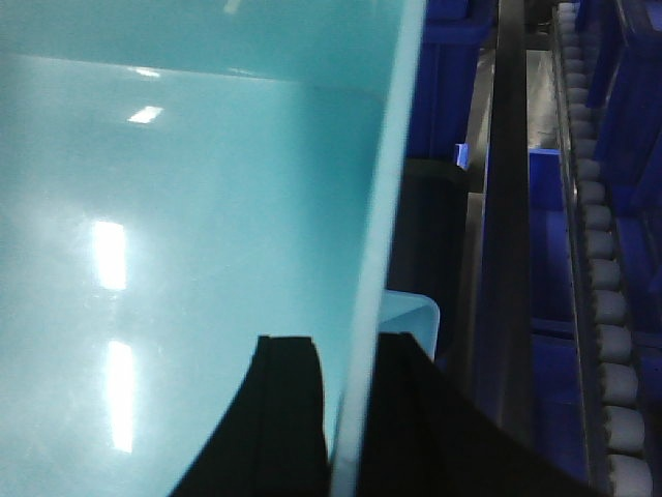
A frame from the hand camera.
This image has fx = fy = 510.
From where the picture was taken, the held bin located at 207,238 is about 8.2 inches away.
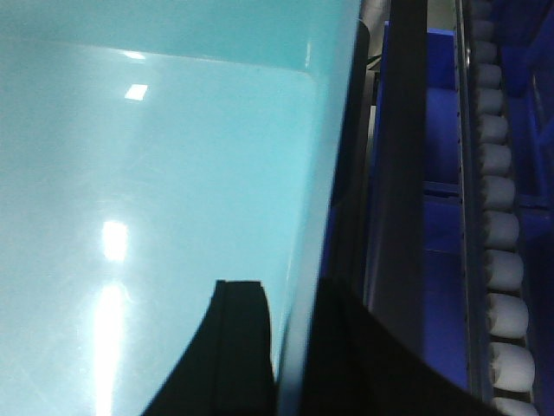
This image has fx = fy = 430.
From where the picture was taken, pixel 266,164 is about 8.5 inches away.
